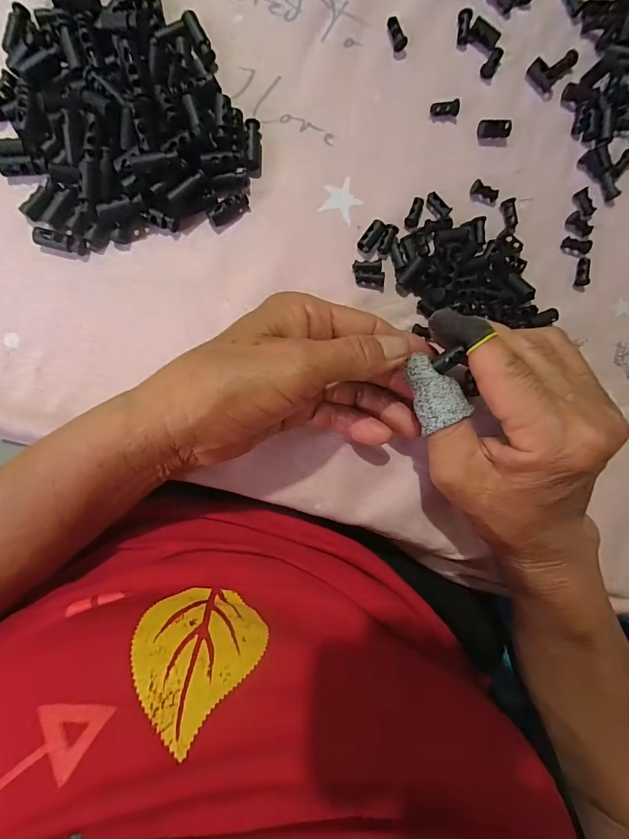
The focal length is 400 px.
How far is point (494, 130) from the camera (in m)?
0.238
